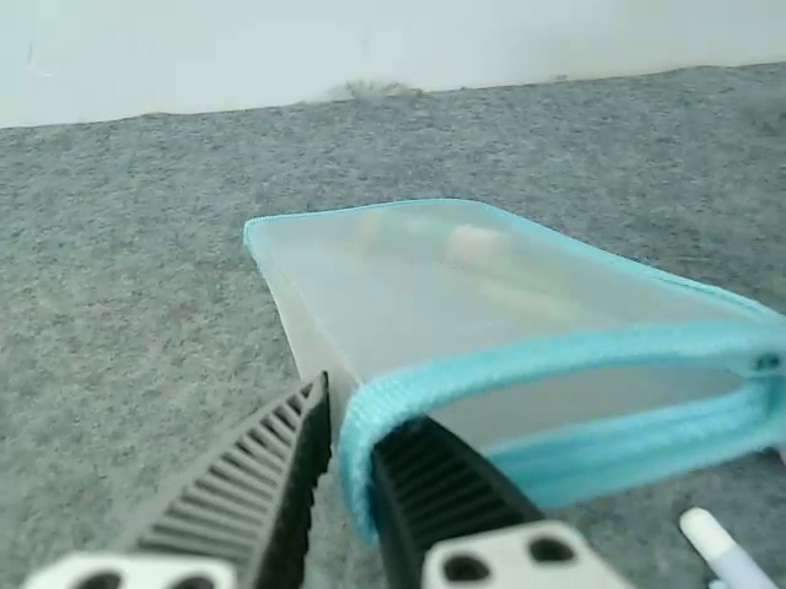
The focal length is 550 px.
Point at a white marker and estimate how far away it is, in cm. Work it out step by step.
Location: (725, 555)
Endpoints: (711, 567), (737, 543)
Apparent size = sqrt((737 - 711)^2 + (567 - 543)^2) = 35 px
True size ≈ 1.2 cm
Depth = focal length * true size / apparent size = 550 * 1.2 / 35 = 18.9 cm
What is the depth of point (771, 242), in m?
0.300
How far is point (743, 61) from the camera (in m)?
0.448
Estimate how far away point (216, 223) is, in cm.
31.9
